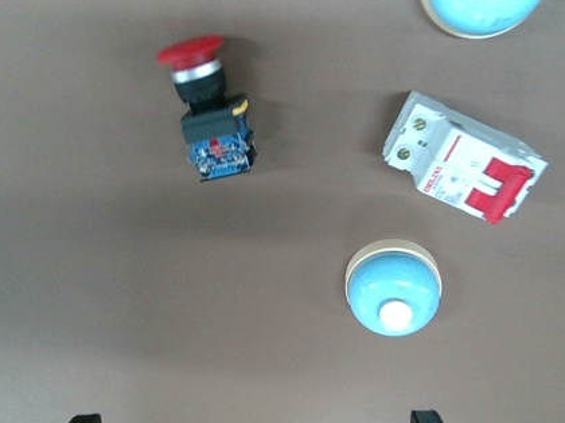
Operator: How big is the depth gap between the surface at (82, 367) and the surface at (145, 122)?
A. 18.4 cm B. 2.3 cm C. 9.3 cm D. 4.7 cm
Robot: C. 9.3 cm
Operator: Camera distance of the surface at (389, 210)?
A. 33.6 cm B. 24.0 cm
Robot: A. 33.6 cm
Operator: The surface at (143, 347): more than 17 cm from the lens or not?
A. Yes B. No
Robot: A. Yes
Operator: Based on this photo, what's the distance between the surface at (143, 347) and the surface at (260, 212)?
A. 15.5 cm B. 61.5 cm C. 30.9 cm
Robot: A. 15.5 cm
